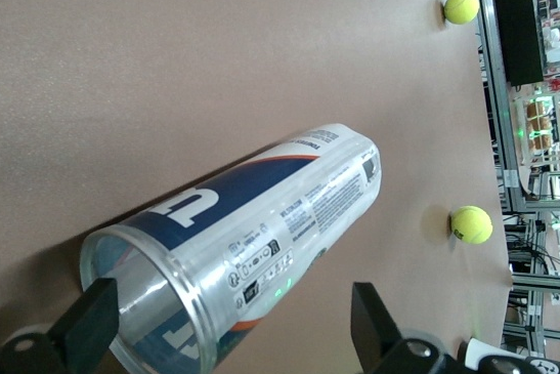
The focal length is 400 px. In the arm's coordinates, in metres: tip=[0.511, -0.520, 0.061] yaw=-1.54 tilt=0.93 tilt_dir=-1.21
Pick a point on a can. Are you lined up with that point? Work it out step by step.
Can: at (257, 253)
Where the gripper would land, going straight down: (235, 304)
Gap right in the picture ≈ 0.012 m
Gap up in the picture ≈ 0.020 m
Picture right, in the arm's axes = (cos(yaw), sin(yaw)) = (cos(-1.54), sin(-1.54)) = (0.031, -1.000)
Picture up, in the arm's axes = (-sin(yaw), cos(yaw)) = (1.000, 0.031)
Move = gap right * picture right + gap up * picture up = 0.012 * (0.031, -1.000) + 0.020 * (1.000, 0.031) = (0.020, -0.011) m
New position = tip + move = (0.511, -0.520) + (0.020, -0.011) = (0.531, -0.531) m
Distance to move = sqrt(0.020^2 + (-0.011)^2) = 0.023 m
Lined up (within 0.02 m)? 0.023 >= 0.02, so no
